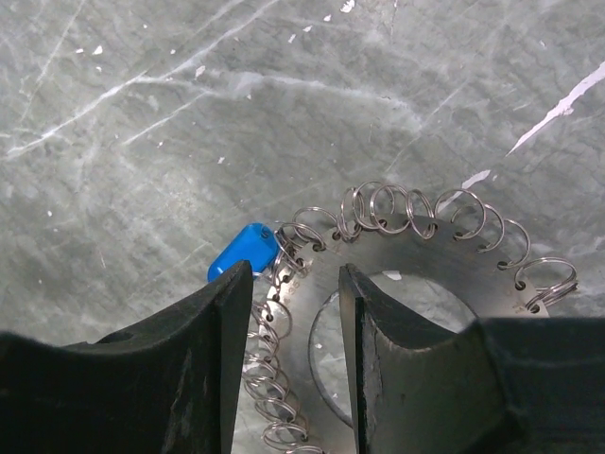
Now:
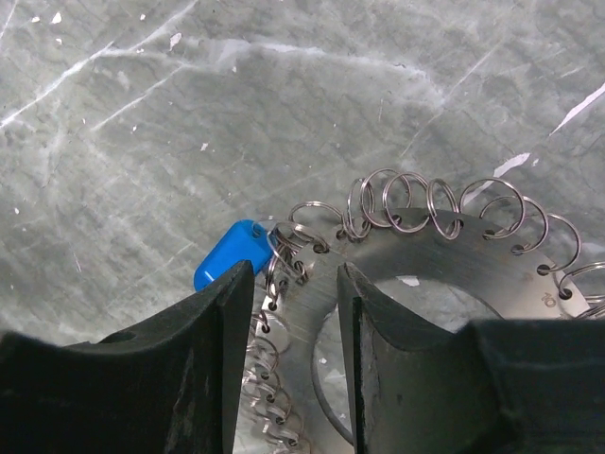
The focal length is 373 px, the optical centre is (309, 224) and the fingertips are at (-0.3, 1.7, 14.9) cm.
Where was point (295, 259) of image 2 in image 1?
[297, 257]
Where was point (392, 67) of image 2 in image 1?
[380, 99]
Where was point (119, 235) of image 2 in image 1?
[142, 236]
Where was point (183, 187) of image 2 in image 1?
[201, 194]
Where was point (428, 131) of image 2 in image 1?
[409, 151]
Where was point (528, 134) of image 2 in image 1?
[489, 155]
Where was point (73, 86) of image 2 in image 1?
[108, 107]
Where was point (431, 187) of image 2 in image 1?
[410, 196]
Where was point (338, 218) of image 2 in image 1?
[334, 221]
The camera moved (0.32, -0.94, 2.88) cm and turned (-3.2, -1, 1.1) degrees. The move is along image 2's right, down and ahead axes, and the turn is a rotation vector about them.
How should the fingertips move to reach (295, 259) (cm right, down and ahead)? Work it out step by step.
Same point in image 1: (297, 257)
Lens distortion: small
Without the rotation = (297, 257) rotated by (3.2, 1, -1.1) degrees = (304, 236)
Shift in y = 236 - 259 = -23 px
Pixels from centre = 236 - 224 = 12 px
Depth = (focal length · move down - pixels from centre · move ahead) / shift = (373 · (-0.94) - 12 · 2.88) / (-23) = (-350.62 - 34.56) / (-23) = -385.18 / (-23) = 16.7 cm
Right of the camera = (x - centre x) · depth / focal length = (295 - 309) · 16.7 / 373 = -0.6 cm
Down from the camera = (y - centre y) · depth / focal length = (259 - 224) · 16.7 / 373 = 1.6 cm
Offset = (right, down, depth) - fingertips = (-0.6, 1.6, 16.7) - (-0.3, 1.7, 14.9) = (-0.3, -0.1, 1.8) cm
Is that point where the fingertips would close? maybe
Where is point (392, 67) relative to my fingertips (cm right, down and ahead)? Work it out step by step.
Same point in image 1: (380, 99)
Lens distortion: small
Without the rotation = (380, 99) rotated by (3.2, 1, -1.1) degrees = (386, 73)
Shift in x = 386 - 392 = -6 px, too small to triangulate
Estimated depth ≈ 14.3 cm
Right of the camera = (x - centre x) · depth / focal length = (392 - 309) · 14.3 / 373 = 3.2 cm
Down from the camera = (y - centre y) · depth / focal length = (67 - 224) · 14.3 / 373 = -6.0 cm
Offset = (right, down, depth) - fingertips = (3.2, -6.0, 14.3) - (-0.3, 1.7, 14.9) = (3.5, -7.7, -0.6) cm
Is that point where the fingertips would close? no
